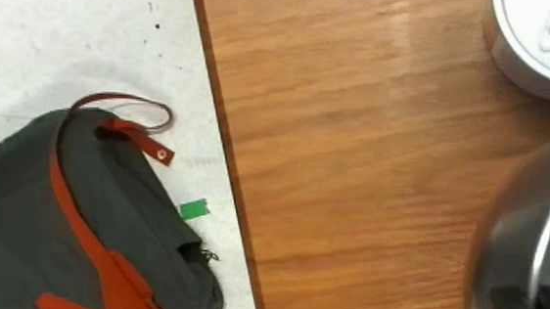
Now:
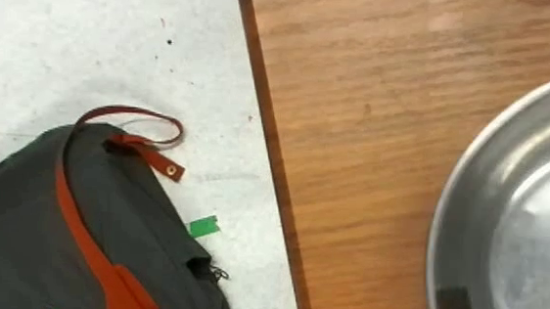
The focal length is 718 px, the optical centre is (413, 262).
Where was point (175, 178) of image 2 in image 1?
[166, 162]
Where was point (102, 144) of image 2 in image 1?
[93, 131]
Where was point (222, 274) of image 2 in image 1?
[212, 255]
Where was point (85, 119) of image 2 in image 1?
[77, 106]
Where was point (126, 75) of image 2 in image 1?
[116, 59]
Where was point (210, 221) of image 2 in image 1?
[201, 204]
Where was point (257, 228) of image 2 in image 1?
hidden
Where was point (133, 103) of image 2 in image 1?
[123, 87]
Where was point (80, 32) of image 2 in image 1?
[69, 15]
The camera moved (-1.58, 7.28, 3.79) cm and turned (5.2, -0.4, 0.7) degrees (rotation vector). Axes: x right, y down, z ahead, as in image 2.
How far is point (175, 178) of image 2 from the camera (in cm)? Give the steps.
Same point in image 1: (166, 162)
Lens distortion: small
Corrected for the turn = (166, 162) rotated by (-5.2, 0.4, -0.7) degrees = (173, 231)
Shift in y = 231 - 178 = 53 px
Pixels from centre = 231 - 262 = -31 px
Depth = (focal length * move down - pixels from centre * move ahead) / shift = (718 * 7.28 - (-31) * 3.79) / 53 = (5227.04 - (-117.49)) / 53 = 5344.53 / 53 = 100.8 cm
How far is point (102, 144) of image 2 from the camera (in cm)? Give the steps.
Same point in image 1: (93, 131)
Lens distortion: small
Corrected for the turn = (93, 131) rotated by (-5.2, 0.4, -0.7) degrees = (102, 202)
Shift in y = 202 - 144 = 58 px
Pixels from centre = 202 - 262 = -60 px
Depth = (focal length * move down - pixels from centre * move ahead) / shift = (718 * 7.28 - (-60) * 3.79) / 58 = (5227.04 - (-227.4)) / 58 = 5454.44 / 58 = 94.0 cm
